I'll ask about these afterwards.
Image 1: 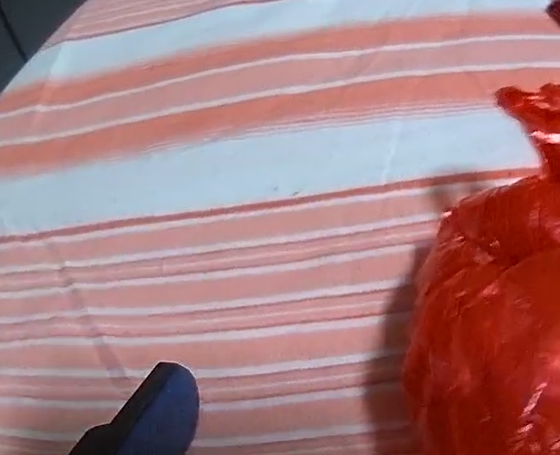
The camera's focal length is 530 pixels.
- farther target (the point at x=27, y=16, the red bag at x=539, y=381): point at x=27, y=16
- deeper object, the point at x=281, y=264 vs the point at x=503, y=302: point at x=281, y=264
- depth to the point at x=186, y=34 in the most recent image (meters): 0.202
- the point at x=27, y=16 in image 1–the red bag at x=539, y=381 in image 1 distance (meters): 0.881
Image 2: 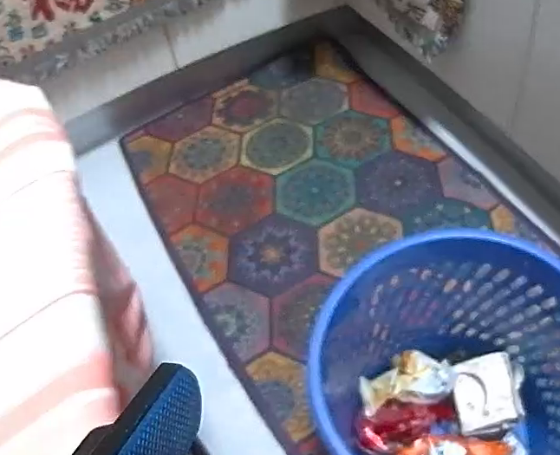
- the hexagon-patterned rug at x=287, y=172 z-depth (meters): 0.866
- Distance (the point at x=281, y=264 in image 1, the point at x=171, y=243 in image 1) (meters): 0.032
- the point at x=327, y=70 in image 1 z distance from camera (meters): 0.171
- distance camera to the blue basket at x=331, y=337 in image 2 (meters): 0.422
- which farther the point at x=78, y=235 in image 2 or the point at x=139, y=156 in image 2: point at x=139, y=156 in image 2
